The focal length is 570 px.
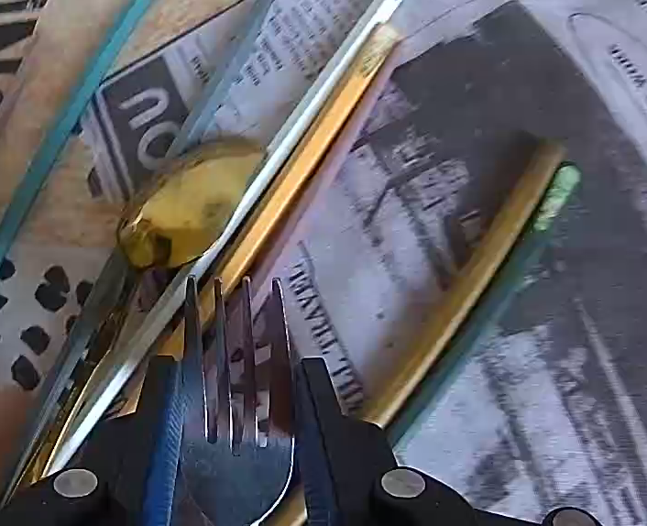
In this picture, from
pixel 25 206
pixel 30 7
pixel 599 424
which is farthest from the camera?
pixel 30 7

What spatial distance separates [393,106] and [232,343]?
8.0 cm

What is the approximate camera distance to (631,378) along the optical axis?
5.16 inches

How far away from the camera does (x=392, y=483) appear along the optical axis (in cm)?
8.1

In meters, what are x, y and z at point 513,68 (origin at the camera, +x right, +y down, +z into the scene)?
(0.059, -0.057, 0.157)

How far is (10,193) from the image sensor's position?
164 mm

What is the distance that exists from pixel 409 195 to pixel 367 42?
0.051 m

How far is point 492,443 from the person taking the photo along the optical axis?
0.130m

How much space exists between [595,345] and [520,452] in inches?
1.31

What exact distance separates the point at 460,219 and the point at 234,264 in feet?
0.197

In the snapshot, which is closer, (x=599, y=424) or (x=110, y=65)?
(x=599, y=424)

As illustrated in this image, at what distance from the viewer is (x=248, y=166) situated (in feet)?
0.501

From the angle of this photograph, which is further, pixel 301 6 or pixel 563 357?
pixel 301 6

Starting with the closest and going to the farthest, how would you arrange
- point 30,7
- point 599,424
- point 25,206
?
1. point 599,424
2. point 25,206
3. point 30,7

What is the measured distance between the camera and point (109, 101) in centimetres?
17.1

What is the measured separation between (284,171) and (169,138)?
1.58 inches

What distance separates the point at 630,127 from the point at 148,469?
15.5 centimetres

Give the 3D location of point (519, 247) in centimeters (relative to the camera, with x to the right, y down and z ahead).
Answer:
(5.0, -0.3, 13.8)

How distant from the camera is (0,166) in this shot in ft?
0.551

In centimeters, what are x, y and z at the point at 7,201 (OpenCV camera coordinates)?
(-10.2, -2.0, 16.4)

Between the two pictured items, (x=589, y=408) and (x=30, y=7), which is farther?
(x=30, y=7)

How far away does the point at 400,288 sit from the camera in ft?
0.467

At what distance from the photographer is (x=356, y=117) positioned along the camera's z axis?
0.155 metres
